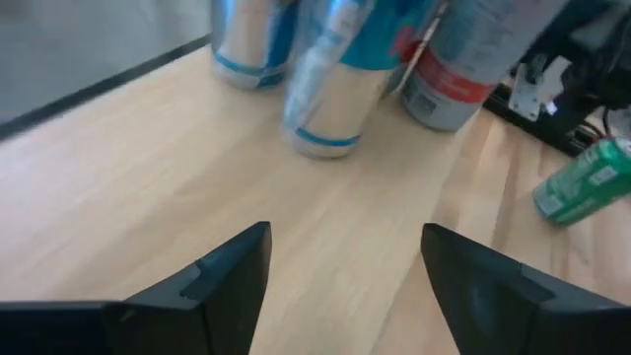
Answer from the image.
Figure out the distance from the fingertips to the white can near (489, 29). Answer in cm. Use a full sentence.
The white can near (489, 29) lies roughly 14.9 cm from the fingertips.
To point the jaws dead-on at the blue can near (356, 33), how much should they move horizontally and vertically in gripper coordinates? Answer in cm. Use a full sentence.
The in-plane displacement from the gripper axis to the blue can near (356, 33) amounts to 0.6 cm right and 6.8 cm up.
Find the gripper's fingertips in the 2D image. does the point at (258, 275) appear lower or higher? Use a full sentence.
The point at (258, 275) is lower in the 2D image.
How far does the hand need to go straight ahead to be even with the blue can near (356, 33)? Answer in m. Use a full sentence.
Only counting the approach direction, the blue can near (356, 33) is forward of the fingertip plane by 0.053 m.
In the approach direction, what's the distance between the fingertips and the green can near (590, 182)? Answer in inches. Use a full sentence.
Looking down the gripper's axis, the fingertips are behind the green can near (590, 182) by 9.8 in.
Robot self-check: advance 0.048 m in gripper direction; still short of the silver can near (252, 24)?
yes
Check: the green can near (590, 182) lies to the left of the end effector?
no
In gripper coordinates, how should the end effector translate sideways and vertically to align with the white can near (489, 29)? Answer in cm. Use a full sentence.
The sideways and vertical offset from the gripper's axis to the white can near (489, 29) is 8.4 cm right and 7.4 cm up.
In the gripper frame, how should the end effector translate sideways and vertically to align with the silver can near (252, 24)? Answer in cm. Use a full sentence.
Aligning the claw with the silver can near (252, 24) in the gripper frame takes 4.6 cm left and 7.6 cm up.
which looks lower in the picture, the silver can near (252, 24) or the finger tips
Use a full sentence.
The finger tips are lower in the picture.
